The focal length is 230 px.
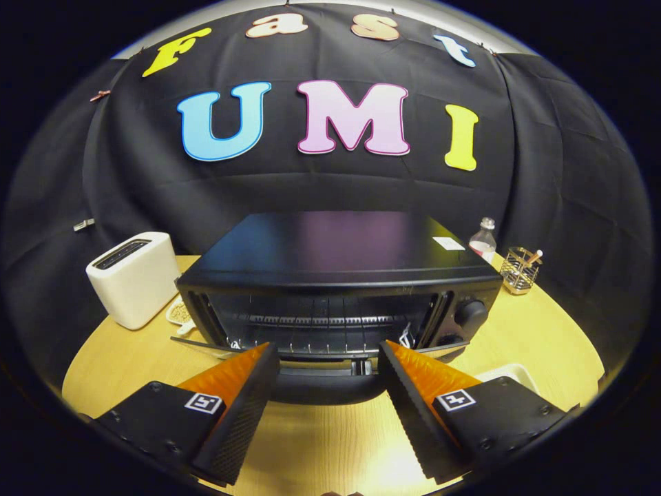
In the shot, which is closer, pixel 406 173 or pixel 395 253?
pixel 395 253

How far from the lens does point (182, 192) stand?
61.7 cm

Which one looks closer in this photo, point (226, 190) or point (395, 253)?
point (395, 253)

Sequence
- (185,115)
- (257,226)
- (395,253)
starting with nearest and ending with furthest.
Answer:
(395,253)
(257,226)
(185,115)

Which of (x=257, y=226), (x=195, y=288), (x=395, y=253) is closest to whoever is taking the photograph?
(x=195, y=288)

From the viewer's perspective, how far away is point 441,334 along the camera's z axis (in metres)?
0.229

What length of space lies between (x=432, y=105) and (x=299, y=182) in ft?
1.888

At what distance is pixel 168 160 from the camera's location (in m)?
0.555

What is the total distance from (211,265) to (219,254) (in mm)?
29

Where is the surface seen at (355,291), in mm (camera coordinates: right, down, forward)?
(22, 44, 195)

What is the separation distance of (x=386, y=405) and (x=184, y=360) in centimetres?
33.5

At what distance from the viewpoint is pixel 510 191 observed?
0.748 metres

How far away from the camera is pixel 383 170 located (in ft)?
2.212

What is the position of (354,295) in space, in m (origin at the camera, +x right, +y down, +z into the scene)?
(0.022, 0.049, 0.196)

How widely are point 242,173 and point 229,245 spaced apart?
46.8cm

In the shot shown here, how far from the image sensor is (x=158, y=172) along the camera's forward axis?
1.842ft

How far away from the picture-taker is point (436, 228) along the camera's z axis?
0.322 meters

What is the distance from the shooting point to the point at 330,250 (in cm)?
25.8

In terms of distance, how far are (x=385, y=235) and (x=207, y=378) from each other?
271mm

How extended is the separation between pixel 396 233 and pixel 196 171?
653 millimetres

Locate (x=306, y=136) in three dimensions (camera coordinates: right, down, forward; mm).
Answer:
(-70, -389, 603)

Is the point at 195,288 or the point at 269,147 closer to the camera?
the point at 195,288

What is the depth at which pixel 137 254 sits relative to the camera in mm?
319
